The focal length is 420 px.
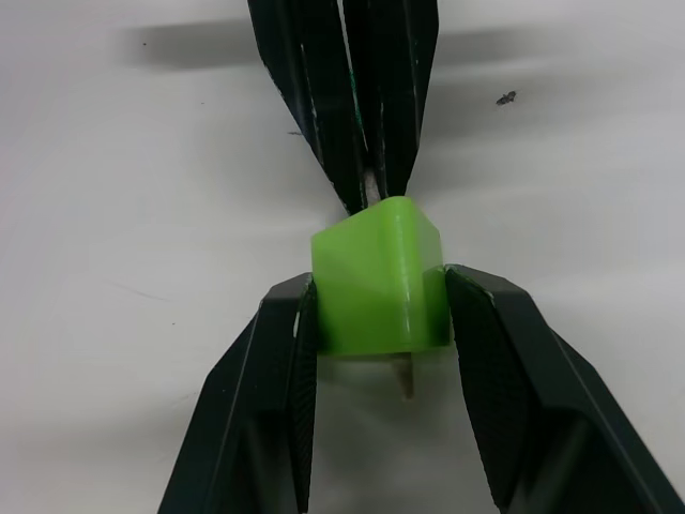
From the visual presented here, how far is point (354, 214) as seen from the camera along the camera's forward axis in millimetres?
91

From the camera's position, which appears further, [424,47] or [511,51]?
[511,51]

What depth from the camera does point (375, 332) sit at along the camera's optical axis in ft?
0.267

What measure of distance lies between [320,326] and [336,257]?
15mm

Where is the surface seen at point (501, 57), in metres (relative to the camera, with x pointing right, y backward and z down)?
(0.047, -0.123, -0.058)

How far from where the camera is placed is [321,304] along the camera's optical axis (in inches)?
3.55

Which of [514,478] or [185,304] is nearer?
[514,478]

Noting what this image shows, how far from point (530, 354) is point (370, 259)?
0.034 meters

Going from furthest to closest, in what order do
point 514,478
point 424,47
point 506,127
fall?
point 506,127
point 424,47
point 514,478

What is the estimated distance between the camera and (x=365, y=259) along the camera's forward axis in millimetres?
85

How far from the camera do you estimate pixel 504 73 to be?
0.122 m

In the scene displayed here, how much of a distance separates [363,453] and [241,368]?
0.038 meters

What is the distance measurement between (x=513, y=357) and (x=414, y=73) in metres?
0.060

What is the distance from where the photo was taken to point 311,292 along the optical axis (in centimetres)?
8.6

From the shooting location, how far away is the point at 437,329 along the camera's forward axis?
0.082 meters

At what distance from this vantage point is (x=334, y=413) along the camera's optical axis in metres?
0.091

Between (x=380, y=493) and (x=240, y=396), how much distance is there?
41mm

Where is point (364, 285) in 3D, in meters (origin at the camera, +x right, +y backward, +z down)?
(0.004, -0.085, 0.006)

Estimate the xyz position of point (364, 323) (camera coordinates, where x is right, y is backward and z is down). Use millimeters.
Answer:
(4, -83, 14)

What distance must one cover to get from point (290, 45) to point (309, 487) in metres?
0.084

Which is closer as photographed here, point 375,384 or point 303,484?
point 303,484

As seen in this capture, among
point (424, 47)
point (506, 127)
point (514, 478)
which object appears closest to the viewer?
point (514, 478)

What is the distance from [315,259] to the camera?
0.095 meters
